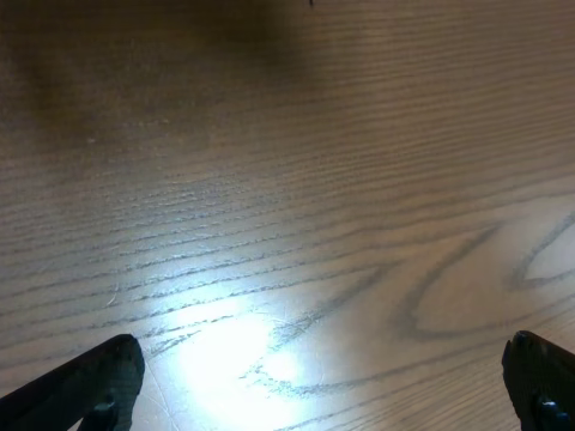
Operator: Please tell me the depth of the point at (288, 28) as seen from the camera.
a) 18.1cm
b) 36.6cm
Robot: a
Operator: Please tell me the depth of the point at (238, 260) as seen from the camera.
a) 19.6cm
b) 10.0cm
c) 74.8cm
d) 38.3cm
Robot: a
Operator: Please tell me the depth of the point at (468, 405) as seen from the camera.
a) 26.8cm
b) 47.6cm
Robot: a
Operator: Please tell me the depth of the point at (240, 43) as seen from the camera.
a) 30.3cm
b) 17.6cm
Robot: b
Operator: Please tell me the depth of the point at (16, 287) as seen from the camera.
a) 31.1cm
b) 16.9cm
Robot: b
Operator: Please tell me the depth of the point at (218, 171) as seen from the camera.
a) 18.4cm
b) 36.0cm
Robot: a
